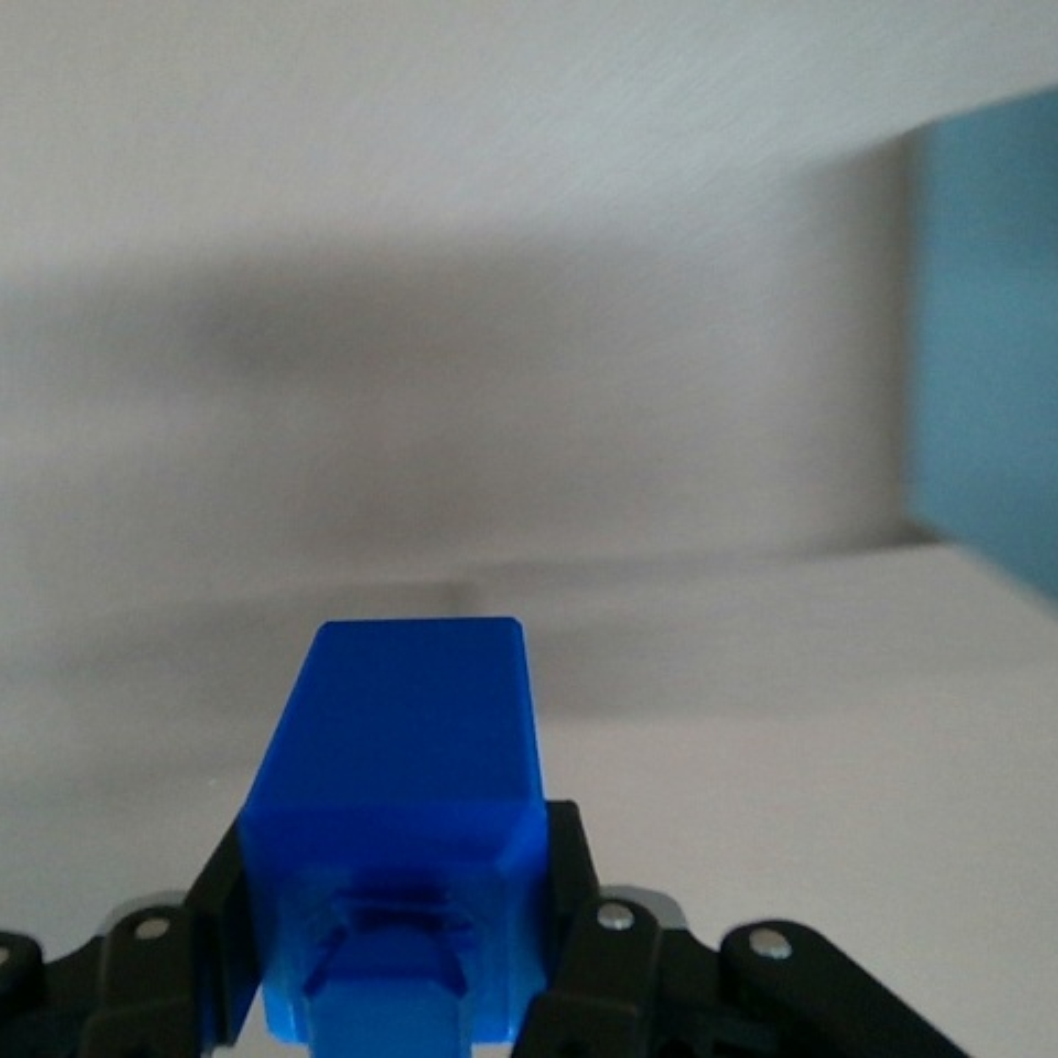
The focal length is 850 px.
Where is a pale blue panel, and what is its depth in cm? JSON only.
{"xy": [1043, 353], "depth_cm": 14.4}
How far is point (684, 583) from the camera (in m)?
0.22
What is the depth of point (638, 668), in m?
0.23
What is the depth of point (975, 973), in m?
0.26
